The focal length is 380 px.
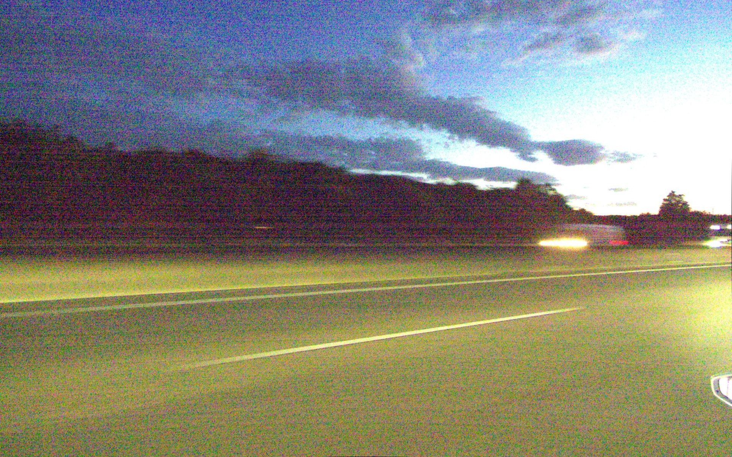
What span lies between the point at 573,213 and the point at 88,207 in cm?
6610

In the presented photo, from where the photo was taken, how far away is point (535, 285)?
10444 millimetres

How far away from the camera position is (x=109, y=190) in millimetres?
27965

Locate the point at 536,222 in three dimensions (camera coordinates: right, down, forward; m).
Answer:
(23.77, -1.21, 53.14)

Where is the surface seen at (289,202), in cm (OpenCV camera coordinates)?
(-800, -281, 3766)

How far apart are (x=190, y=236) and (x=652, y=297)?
95.3 feet

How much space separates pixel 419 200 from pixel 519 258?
93.9ft

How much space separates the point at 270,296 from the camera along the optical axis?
315 inches

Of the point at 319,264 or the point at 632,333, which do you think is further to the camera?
the point at 319,264

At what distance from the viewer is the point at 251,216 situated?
3459 centimetres

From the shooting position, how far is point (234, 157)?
44.1 m

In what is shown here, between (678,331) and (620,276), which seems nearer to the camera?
(678,331)

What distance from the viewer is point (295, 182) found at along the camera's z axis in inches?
1536

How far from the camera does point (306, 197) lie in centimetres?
3822

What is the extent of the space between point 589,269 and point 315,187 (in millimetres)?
26331

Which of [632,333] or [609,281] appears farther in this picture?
[609,281]

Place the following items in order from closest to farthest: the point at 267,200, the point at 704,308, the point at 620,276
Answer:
the point at 704,308
the point at 620,276
the point at 267,200

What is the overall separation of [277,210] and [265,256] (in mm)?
27337

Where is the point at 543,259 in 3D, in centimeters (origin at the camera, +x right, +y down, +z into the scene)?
(688, 106, 1484)

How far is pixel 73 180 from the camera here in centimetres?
2656

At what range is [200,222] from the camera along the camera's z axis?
3133 cm

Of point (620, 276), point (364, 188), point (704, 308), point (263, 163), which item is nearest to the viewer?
point (704, 308)

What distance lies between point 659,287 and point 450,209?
3660 cm
